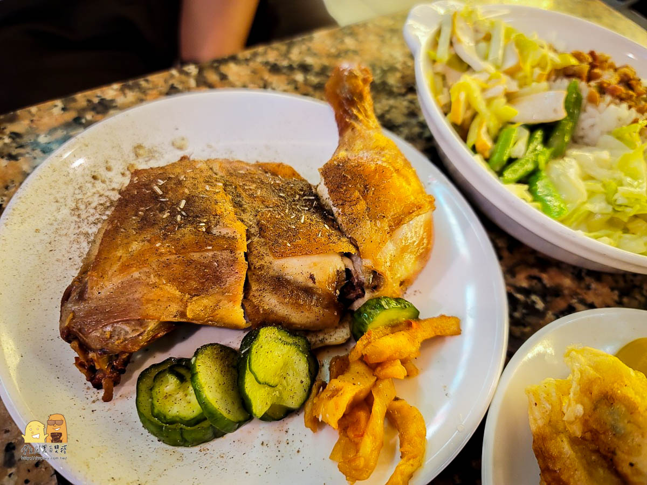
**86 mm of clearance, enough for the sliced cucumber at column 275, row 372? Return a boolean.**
True

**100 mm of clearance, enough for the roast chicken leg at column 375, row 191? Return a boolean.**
True

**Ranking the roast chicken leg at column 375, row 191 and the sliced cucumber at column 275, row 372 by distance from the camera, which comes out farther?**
The roast chicken leg is deeper.

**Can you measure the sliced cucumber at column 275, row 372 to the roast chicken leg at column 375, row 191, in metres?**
Around 0.103 m, point to point.

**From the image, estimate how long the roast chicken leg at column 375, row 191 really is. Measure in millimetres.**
Best guess, 121 mm.

